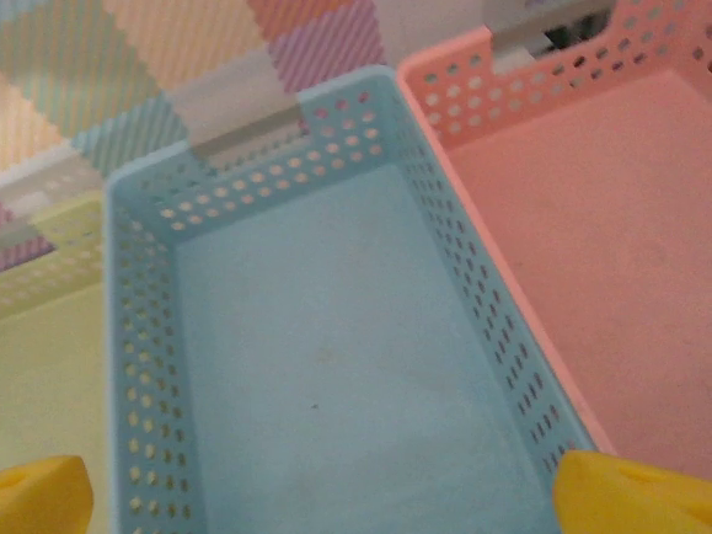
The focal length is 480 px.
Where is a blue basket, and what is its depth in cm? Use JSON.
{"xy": [322, 430], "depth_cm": 29.3}
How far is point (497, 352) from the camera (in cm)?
26.2
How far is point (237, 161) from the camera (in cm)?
33.8
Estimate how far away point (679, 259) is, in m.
0.28
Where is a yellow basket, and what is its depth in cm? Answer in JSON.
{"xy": [14, 337], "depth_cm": 39.6}
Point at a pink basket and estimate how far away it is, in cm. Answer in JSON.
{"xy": [577, 154], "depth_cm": 33.1}
